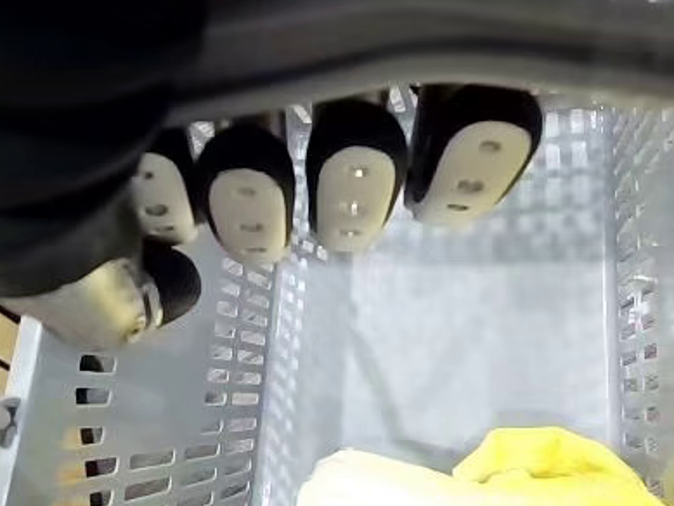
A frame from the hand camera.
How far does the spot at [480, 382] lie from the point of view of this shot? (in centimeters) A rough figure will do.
Approximately 32 cm.

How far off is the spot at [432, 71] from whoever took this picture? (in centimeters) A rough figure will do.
It's 6 cm away.

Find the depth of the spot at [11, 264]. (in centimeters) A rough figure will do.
Maybe 6 cm.

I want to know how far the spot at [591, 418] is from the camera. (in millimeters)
Approximately 305 mm.

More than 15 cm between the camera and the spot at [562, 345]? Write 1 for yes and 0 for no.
1

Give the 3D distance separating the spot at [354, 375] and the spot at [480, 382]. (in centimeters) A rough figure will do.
Somewhere around 8 cm.

